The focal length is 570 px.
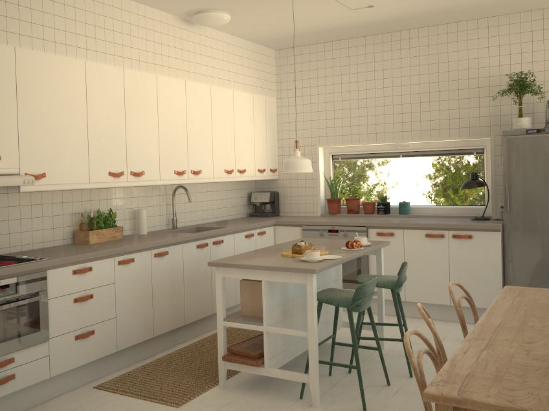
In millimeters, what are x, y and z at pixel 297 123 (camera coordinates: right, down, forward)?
(267, -954, 6665)

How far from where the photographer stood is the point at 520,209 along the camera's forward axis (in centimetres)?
509

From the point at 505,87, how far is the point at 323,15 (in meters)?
1.89

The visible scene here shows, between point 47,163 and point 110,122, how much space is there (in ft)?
2.27

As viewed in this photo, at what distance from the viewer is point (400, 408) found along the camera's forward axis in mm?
3548

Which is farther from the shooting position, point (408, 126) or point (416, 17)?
point (408, 126)

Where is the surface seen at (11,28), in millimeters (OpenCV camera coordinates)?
(-1716, -1157, 3662)

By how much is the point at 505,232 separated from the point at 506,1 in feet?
6.70

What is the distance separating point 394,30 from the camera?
597cm

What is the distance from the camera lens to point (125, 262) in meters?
4.25

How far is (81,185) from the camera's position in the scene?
4.18 meters

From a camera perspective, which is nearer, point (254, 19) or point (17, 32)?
point (17, 32)

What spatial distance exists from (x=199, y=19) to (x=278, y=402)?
3.28 m

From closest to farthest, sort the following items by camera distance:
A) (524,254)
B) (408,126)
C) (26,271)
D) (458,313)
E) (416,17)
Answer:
(458,313)
(26,271)
(524,254)
(416,17)
(408,126)

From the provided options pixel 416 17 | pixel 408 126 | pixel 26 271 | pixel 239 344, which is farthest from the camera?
pixel 408 126

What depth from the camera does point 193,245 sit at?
5000 mm

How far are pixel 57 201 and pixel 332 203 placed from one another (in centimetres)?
312

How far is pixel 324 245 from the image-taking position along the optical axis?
4551mm

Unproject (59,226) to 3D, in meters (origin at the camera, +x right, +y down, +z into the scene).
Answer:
(-1.67, 0.16, 4.42)

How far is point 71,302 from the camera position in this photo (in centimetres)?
383

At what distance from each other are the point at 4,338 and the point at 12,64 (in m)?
1.74

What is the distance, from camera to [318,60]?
649 cm

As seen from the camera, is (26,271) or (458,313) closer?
(458,313)
